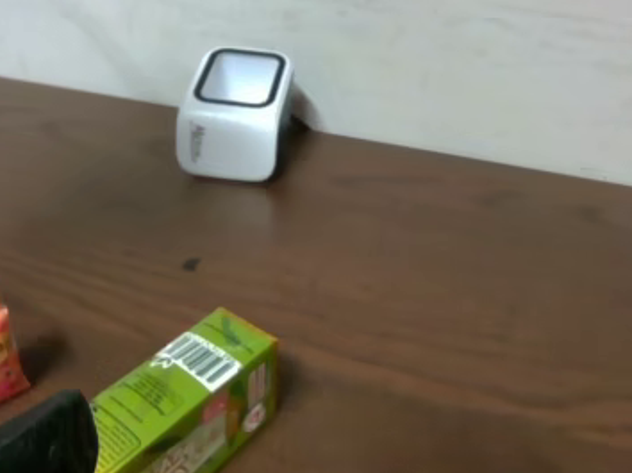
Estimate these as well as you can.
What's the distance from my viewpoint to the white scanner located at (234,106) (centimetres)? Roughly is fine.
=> 48
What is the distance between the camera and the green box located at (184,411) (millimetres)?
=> 221
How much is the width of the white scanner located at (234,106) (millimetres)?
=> 89
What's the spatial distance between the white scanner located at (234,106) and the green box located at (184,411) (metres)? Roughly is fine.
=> 0.31
